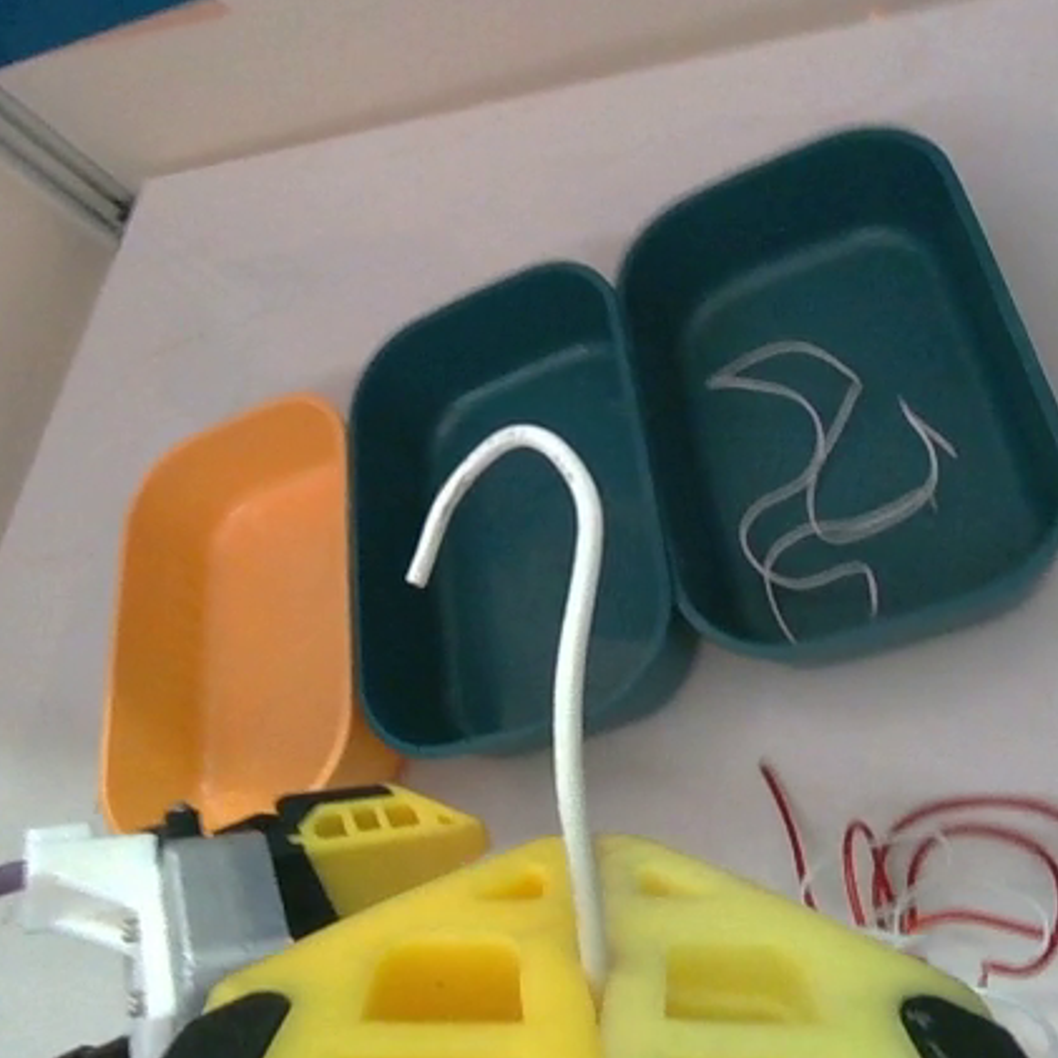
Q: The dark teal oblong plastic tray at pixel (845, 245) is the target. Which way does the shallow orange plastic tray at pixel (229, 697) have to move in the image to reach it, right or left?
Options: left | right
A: right
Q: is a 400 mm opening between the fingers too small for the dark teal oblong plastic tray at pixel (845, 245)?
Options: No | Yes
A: No
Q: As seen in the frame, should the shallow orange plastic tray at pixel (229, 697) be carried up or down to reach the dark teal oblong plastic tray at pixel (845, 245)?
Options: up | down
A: up
